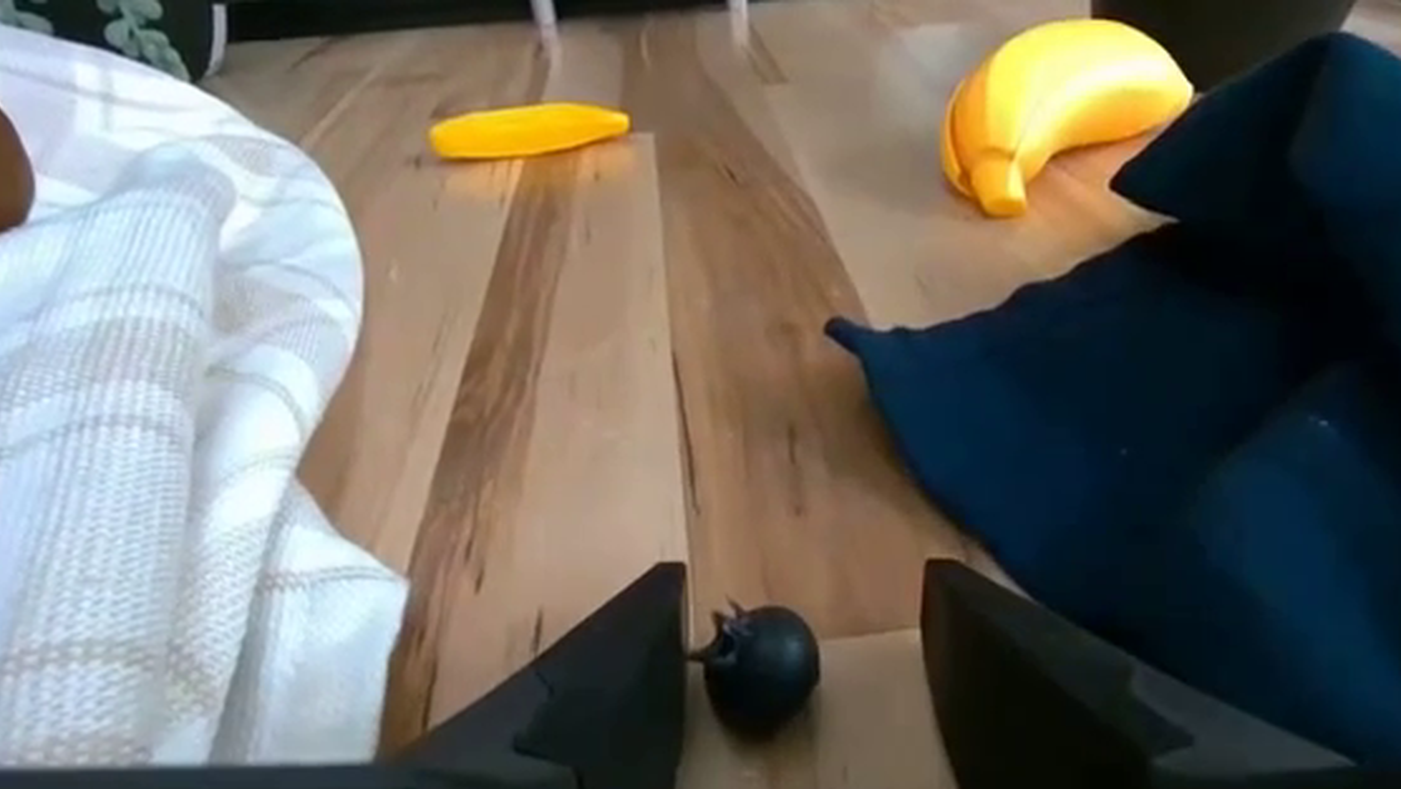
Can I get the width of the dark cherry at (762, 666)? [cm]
1.5

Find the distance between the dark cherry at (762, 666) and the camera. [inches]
3.9

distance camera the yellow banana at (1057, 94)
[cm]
22.4

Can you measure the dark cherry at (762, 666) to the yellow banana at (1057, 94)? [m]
0.196

